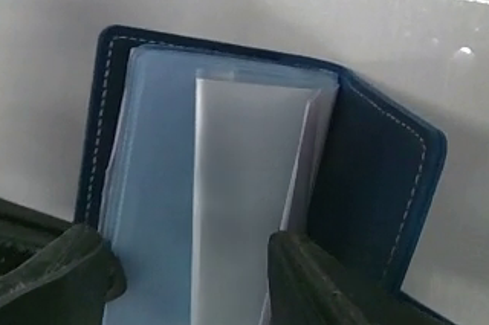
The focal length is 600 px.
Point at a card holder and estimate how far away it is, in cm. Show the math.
Pixel: (378, 156)
Edges: (81, 176), (423, 225)
Size in the image = √((423 - 81)² + (225 - 176)²) = 345 px
Physical size ≈ 9.8 cm
Depth = focal length · physical size / size in the image = 600 · 9.8 / 345 = 17.0 cm
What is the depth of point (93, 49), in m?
0.24
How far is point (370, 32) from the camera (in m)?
0.19
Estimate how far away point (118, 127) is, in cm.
17.3
